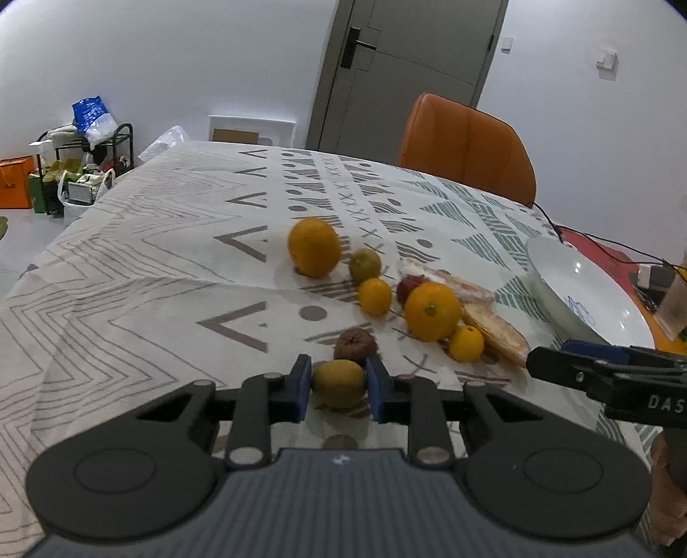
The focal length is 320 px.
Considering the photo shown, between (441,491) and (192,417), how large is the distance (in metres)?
0.061

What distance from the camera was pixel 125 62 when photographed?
105.5 centimetres

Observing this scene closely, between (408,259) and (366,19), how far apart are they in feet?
5.095

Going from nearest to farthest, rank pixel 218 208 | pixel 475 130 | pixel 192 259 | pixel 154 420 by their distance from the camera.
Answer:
pixel 154 420
pixel 192 259
pixel 218 208
pixel 475 130

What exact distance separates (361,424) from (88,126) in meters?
1.783

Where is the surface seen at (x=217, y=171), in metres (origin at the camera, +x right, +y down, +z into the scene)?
(-0.149, -0.140, 0.350)

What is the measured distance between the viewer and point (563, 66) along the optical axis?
2.718 ft

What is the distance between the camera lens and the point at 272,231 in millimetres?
257

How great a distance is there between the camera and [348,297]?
0.745 feet

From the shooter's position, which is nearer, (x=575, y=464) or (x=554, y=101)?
(x=575, y=464)

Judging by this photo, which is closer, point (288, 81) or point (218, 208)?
point (218, 208)

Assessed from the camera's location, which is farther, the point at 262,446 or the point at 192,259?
the point at 192,259

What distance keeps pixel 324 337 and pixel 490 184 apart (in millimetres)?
823

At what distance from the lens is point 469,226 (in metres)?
0.378

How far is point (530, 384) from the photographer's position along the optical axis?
0.637ft

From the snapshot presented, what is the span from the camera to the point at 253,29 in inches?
43.98

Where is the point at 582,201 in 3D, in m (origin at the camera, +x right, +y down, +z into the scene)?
(0.854, -0.300, 0.862)

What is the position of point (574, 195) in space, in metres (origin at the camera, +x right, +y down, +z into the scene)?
(0.848, -0.331, 0.893)

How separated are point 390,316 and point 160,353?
150mm

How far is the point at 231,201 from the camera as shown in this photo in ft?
0.963

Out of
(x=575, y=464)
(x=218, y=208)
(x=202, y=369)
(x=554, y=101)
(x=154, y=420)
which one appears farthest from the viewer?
(x=554, y=101)

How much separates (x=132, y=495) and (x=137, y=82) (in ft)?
6.126

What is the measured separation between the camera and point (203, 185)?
0.313 metres
